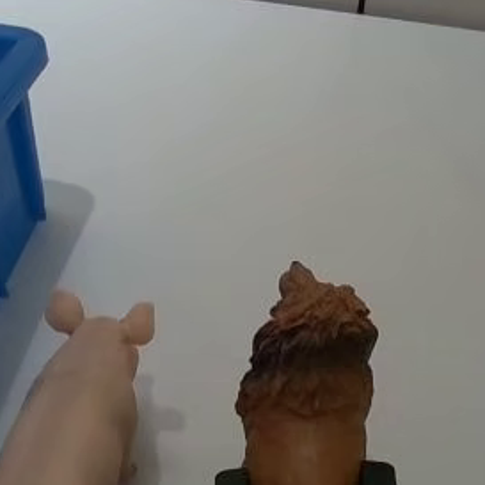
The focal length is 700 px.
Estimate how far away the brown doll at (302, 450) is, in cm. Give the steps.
Physical size ≈ 2.8 cm
Edge pixels: (246, 447), (365, 455)
Apparent size = √((365 - 246)² + (455 - 447)²) = 119 px
Depth = focal length · physical size / apparent size = 700 · 2.8 / 119 = 16.5 cm
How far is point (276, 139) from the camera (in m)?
0.357
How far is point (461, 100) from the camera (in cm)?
40.3
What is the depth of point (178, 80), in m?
0.392
